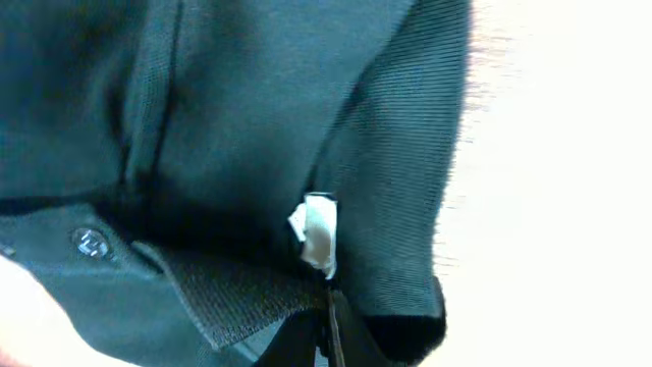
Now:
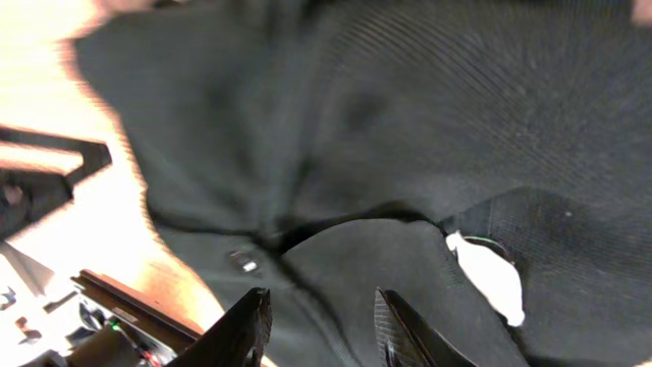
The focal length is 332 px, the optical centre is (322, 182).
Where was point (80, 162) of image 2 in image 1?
out of view
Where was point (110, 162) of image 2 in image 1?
out of view
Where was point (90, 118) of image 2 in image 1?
out of view
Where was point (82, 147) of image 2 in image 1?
out of view
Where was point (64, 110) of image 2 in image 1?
out of view
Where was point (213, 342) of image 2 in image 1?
on the gripper
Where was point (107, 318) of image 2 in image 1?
out of view
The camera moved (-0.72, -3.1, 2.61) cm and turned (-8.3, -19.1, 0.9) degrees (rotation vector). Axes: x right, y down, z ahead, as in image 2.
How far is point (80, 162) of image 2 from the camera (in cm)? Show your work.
Match in image 1: out of view, so can't triangulate
Estimated depth ~ 19.6 cm
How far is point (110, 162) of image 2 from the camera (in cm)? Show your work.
Match in image 1: out of view, so can't triangulate
Estimated depth ~ 20.4 cm
